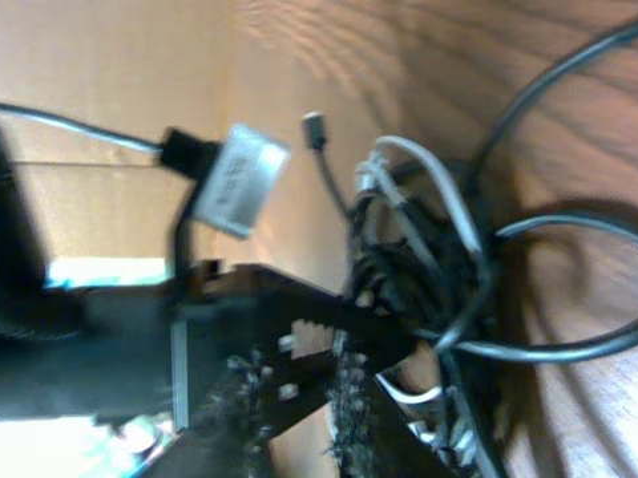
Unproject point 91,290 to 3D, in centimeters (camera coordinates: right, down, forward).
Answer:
(-9.9, 2.2, 18.1)

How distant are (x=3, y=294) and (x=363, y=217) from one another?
17.1 cm

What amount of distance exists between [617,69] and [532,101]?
27mm

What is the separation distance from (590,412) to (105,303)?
17.2 cm

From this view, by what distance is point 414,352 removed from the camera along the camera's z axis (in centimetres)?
20.4

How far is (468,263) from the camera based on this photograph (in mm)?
161

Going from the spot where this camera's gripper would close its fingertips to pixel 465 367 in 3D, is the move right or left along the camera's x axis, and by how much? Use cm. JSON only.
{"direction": "right", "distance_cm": 6.0}

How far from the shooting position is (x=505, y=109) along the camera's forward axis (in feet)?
0.514

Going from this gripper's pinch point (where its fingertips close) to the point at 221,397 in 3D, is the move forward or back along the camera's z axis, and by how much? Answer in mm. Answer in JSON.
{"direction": "back", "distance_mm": 17}

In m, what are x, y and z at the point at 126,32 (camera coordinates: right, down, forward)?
(-0.298, -0.321, 0.644)

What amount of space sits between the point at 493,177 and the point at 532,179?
1.7cm

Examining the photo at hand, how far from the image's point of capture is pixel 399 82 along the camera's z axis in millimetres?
222

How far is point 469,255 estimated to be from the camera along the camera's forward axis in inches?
6.32

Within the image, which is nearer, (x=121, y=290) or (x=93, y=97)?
(x=121, y=290)

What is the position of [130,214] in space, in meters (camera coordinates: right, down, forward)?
(-0.363, -0.048, 0.805)

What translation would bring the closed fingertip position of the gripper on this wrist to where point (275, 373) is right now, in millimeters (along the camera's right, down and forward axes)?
(-10, 19, 76)

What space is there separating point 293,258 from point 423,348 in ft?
0.663

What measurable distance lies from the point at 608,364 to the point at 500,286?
4.3 cm

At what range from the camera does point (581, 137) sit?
0.130 meters

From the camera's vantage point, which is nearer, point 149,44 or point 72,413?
point 72,413

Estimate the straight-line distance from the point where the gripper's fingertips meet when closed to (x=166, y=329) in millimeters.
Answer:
88

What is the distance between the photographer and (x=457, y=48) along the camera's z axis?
0.590ft

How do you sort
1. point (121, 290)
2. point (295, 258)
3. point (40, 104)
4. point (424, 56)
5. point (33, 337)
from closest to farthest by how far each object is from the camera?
point (33, 337) < point (121, 290) < point (424, 56) < point (295, 258) < point (40, 104)

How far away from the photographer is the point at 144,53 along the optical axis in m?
0.667

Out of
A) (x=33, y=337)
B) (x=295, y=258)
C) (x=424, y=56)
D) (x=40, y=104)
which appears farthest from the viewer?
(x=40, y=104)

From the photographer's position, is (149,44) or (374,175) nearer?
(374,175)

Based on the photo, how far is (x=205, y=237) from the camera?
34.86 inches
